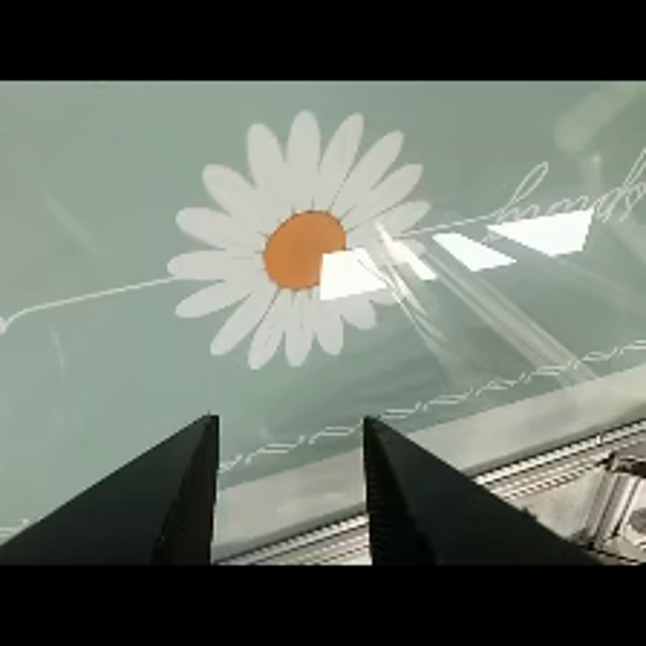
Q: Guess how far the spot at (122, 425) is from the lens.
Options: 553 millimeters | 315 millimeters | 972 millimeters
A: 315 millimeters
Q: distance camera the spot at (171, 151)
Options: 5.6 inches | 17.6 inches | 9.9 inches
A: 9.9 inches
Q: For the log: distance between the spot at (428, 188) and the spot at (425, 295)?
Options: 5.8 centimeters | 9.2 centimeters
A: 5.8 centimeters
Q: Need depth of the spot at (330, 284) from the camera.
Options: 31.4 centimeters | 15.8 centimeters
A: 31.4 centimeters
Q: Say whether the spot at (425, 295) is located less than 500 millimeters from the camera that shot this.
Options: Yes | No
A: Yes
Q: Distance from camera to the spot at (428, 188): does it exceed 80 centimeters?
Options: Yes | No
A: No
